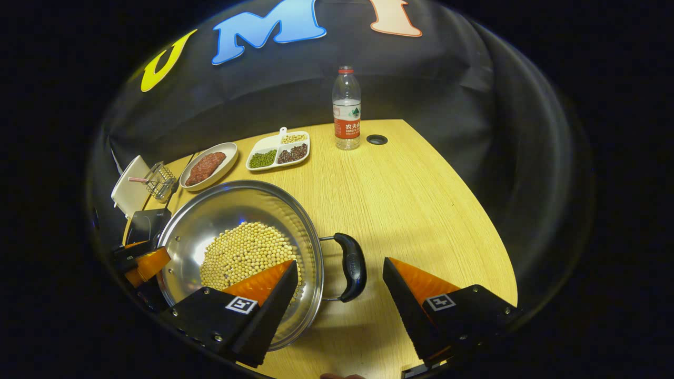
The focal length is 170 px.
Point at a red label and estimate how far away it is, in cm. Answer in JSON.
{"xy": [347, 128], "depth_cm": 33.9}
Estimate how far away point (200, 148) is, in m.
0.480
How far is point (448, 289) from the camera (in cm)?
7.6
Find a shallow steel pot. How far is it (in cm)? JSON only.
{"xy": [242, 200], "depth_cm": 23.5}
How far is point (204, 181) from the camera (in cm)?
30.5
